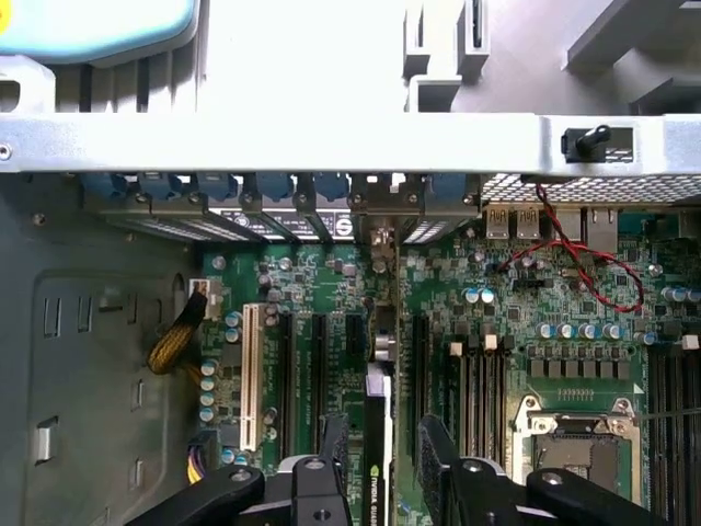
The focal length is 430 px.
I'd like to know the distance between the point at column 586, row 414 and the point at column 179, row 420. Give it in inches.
9.6in
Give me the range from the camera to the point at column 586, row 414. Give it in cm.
25.8cm
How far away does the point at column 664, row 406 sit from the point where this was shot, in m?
0.259m
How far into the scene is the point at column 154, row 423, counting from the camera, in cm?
22.9cm
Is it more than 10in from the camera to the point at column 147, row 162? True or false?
false
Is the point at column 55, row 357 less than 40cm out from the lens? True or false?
true
